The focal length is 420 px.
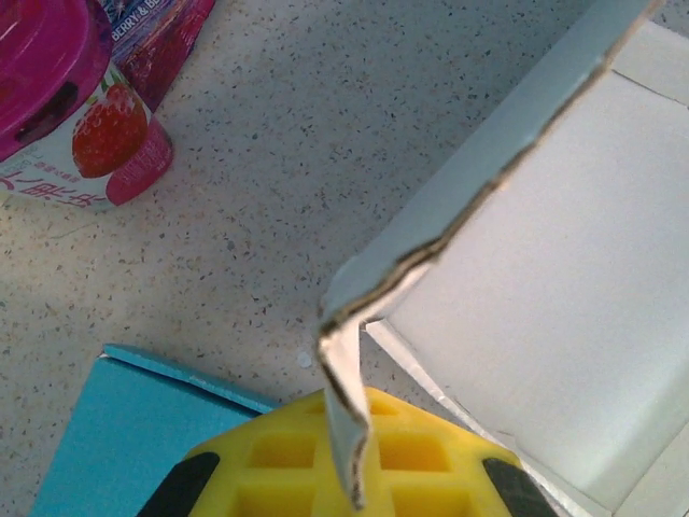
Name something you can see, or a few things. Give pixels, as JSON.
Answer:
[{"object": "raised side wall", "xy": [484, 183]}]

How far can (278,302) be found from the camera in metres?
0.216

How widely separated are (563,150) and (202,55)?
21.0 centimetres

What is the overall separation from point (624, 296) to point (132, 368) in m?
0.235

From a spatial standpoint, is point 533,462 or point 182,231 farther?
point 182,231

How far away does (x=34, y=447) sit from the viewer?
0.695 feet

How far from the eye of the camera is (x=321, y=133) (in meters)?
0.231

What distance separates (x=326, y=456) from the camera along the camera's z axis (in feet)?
0.211

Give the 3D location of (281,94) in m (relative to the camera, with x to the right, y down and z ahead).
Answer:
(-0.036, -0.093, 0.237)

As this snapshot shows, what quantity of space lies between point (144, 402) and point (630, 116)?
0.278 meters

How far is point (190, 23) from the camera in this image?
0.758 ft

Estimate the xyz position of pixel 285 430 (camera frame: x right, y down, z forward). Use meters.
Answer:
(-0.010, 0.029, 0.071)

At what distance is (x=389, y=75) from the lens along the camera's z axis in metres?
0.234

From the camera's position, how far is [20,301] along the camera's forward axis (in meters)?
0.226

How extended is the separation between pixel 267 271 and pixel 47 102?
11.6 cm

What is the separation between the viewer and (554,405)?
0.198 meters

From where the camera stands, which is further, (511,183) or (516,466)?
(511,183)
